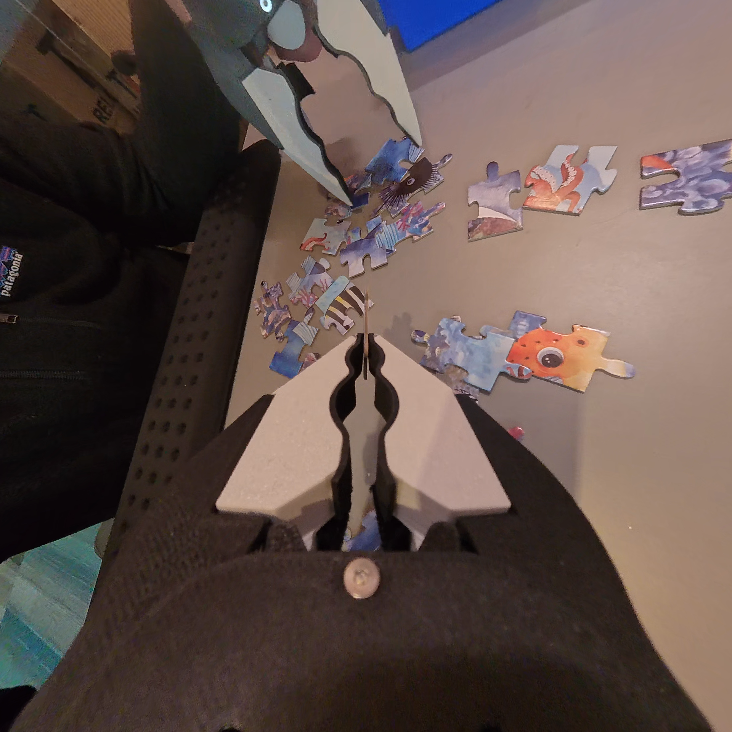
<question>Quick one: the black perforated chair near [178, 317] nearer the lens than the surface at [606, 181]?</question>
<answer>no</answer>
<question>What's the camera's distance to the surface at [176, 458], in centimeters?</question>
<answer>25.7 centimeters</answer>
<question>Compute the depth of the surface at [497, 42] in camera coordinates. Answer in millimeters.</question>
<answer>252 millimeters</answer>
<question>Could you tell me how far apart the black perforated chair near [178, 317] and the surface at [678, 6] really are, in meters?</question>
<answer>0.444 meters</answer>
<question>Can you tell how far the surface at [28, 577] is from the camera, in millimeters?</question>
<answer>1798 millimeters</answer>
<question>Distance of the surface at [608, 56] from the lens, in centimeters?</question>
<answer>20.3 centimeters</answer>
